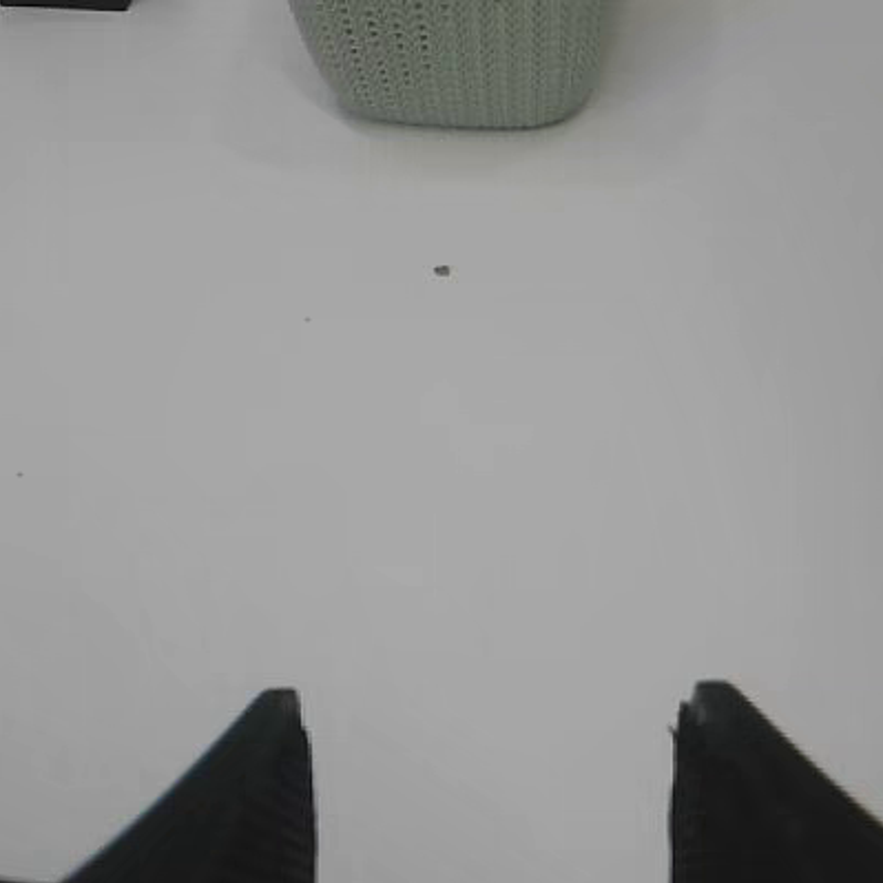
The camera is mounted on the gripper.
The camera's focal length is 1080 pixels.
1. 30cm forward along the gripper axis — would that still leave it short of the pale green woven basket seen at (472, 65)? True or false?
True
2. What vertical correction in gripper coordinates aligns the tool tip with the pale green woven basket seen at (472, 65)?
Up: 4.6cm
